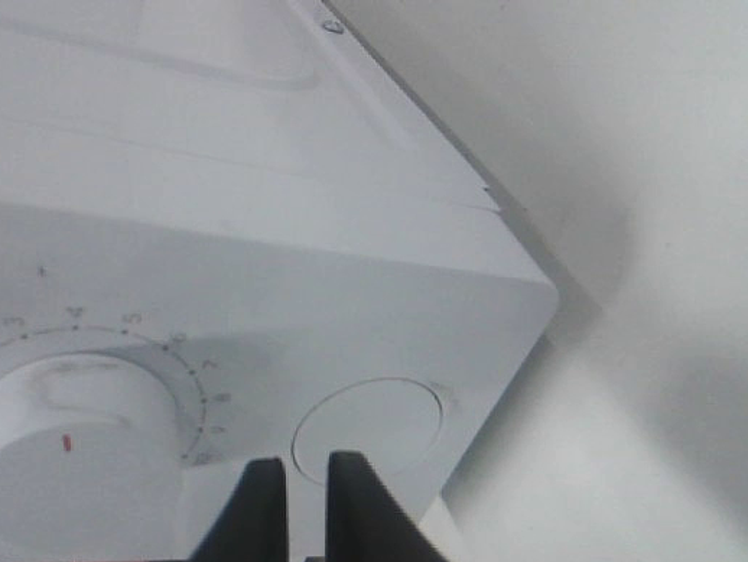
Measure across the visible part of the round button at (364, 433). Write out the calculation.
Actual size: about 3.5 cm
Opposite edges: (294, 466), (437, 400)
Apparent size = sqrt((437 - 294)^2 + (466 - 400)^2) = 157 px
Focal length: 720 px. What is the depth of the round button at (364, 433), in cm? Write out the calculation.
Depth = focal length * actual size / apparent size = 720 * 3.5 / 157 = 16.1 cm
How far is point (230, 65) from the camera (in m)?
0.195
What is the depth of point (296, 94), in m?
0.194
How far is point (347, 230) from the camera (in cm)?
13.6
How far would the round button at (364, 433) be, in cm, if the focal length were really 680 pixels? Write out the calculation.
Depth = focal length * actual size / apparent size = 680 * 3.5 / 157 = 15.2 cm
